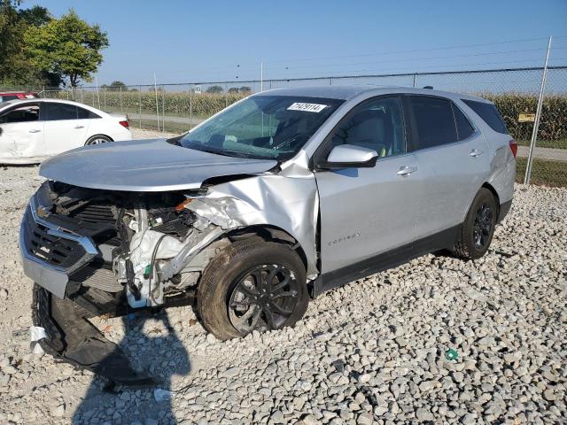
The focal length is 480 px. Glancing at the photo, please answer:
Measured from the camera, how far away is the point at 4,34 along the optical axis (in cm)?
3853

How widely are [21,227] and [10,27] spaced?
4350 centimetres

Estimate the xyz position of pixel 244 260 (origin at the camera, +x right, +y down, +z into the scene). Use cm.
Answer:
(-26, 32, 316)

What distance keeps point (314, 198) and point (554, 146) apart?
634 inches

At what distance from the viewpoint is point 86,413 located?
2707 mm

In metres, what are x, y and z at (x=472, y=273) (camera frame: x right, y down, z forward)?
(1.94, 0.62, 4.91)

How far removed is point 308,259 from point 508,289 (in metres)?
2.26

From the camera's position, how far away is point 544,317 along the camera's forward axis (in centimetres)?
399

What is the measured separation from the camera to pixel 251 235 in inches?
131

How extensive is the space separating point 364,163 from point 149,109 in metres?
23.1

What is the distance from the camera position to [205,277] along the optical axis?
3133 millimetres

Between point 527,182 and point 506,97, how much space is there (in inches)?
306

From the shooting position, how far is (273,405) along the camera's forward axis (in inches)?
110

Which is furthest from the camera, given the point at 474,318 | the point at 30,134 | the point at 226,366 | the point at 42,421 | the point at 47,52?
the point at 47,52

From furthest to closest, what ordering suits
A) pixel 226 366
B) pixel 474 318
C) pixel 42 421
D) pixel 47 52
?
pixel 47 52
pixel 474 318
pixel 226 366
pixel 42 421

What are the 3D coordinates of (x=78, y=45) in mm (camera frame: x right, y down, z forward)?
(-14828, -12074, 34594)

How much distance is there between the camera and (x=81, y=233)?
9.84ft

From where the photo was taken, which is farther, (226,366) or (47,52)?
(47,52)

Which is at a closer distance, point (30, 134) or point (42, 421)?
point (42, 421)

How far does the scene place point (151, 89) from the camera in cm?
2141

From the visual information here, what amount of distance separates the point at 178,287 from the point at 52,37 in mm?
36595

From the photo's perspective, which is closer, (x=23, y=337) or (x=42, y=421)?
(x=42, y=421)

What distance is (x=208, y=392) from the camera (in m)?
2.85
